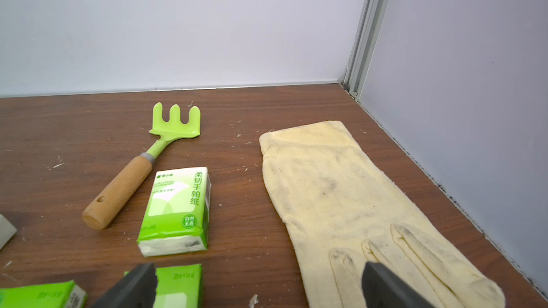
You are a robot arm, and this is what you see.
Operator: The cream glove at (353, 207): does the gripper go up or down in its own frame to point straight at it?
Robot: down
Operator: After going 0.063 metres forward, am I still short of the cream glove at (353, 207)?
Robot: Yes
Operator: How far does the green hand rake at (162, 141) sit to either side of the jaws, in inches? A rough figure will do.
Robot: left by 5
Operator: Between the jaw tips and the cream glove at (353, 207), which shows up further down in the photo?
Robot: The jaw tips
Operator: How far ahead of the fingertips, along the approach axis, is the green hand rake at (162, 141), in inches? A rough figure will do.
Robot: 9
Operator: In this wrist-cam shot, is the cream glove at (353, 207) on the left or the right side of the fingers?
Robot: right
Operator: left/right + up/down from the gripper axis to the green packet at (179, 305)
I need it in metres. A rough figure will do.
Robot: left by 0.05, down by 0.06
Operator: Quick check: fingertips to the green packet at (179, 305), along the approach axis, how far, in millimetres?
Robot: 24
